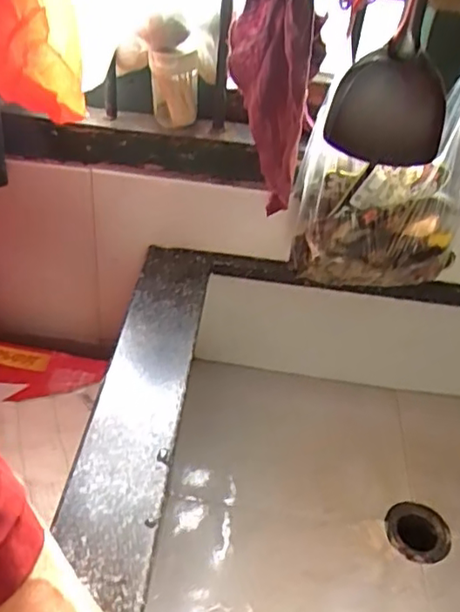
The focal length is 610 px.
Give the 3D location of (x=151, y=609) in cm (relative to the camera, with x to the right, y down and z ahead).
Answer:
(-7.4, 28.5, 58.2)

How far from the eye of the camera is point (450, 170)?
56.9cm

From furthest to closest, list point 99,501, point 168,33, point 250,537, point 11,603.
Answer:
point 250,537 → point 168,33 → point 99,501 → point 11,603

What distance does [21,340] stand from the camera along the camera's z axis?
0.823m

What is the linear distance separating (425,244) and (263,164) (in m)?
0.174

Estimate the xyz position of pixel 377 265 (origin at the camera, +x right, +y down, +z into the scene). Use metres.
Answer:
(0.144, -0.039, 0.600)

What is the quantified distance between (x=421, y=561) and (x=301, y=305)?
0.985 ft

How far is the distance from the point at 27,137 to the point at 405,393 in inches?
22.18

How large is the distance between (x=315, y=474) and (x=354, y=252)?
0.871 ft

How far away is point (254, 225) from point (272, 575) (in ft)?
1.171

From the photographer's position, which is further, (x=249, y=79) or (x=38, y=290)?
(x=38, y=290)

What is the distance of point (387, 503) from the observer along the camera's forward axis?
687mm

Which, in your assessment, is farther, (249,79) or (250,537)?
(250,537)

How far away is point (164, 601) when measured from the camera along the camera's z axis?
23.13 inches

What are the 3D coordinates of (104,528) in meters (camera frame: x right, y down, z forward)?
(-0.090, 0.159, 0.440)

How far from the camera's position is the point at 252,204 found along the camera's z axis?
25.80 inches

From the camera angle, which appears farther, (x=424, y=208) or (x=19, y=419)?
(x=19, y=419)

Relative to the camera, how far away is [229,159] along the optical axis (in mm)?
648

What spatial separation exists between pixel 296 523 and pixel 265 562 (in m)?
0.057

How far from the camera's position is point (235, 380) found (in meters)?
0.782

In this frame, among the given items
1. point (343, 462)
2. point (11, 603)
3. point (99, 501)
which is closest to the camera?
point (11, 603)

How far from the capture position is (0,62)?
0.525 meters

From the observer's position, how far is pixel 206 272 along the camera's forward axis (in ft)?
2.265
